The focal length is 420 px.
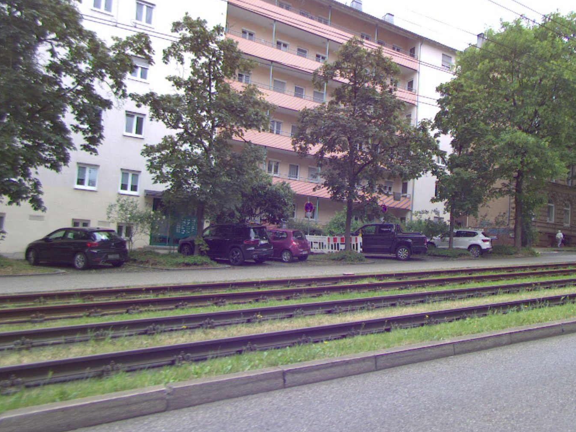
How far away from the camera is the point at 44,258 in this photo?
56.4 feet

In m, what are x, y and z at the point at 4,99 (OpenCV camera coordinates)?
(-8.26, -3.27, 12.87)

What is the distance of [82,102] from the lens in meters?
14.1

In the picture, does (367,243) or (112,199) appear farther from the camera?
(367,243)

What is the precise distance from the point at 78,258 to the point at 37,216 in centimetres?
631

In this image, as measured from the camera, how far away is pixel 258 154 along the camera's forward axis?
16.1 m

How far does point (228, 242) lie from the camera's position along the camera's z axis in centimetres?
1756

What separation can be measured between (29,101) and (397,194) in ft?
82.8

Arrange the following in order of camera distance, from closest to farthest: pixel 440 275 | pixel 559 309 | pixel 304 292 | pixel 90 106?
pixel 559 309 < pixel 304 292 < pixel 440 275 < pixel 90 106

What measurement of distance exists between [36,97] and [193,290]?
9622mm

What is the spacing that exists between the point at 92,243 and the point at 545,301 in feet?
45.2

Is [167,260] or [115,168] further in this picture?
[115,168]

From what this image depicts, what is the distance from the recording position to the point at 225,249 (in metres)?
17.8

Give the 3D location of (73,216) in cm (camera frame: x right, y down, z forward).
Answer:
(-1011, 1, 2060)

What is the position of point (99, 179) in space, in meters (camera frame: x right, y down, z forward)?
(-9.04, -1.69, 20.87)

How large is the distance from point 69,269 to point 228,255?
5.82 metres

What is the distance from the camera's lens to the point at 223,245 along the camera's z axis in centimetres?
1762

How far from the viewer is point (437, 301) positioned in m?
7.99

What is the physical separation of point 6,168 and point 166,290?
811cm

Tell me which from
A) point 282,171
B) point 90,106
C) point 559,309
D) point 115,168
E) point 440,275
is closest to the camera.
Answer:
point 559,309

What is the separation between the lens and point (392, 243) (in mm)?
21680

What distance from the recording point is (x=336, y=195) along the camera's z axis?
63.2 feet

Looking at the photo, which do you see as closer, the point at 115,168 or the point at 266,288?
the point at 266,288
